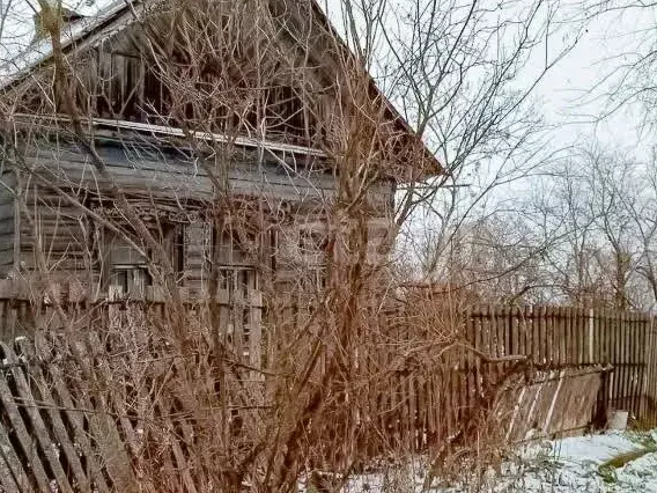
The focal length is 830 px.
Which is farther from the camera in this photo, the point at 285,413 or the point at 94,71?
the point at 94,71

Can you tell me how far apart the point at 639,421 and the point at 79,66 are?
30.7 ft

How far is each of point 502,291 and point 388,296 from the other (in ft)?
17.0

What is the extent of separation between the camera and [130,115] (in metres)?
10.7

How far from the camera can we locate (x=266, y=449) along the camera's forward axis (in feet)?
12.1

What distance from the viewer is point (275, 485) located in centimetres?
371

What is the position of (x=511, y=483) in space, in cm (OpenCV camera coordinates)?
(146, 188, 649)

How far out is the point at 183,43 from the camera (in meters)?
4.21

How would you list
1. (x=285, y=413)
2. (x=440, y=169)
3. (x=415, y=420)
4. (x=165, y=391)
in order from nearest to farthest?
(x=285, y=413) → (x=165, y=391) → (x=440, y=169) → (x=415, y=420)

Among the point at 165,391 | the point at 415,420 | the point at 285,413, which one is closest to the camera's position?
the point at 285,413

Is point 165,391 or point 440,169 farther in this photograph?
point 440,169

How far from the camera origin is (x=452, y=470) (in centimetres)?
638

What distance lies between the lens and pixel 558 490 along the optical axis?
6.75m

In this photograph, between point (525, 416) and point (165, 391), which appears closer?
point (165, 391)

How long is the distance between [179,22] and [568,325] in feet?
22.7

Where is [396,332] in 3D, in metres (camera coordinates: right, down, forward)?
(0.36, 0.46, 4.39)

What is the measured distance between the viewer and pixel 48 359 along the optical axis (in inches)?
186

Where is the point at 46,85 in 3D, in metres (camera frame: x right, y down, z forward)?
(-1.41, -0.81, 4.26)

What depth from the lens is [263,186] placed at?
398 cm

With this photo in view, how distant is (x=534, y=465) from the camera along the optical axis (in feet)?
23.2

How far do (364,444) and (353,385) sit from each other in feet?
2.19

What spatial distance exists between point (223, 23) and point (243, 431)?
6.52 feet

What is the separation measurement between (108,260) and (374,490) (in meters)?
4.72
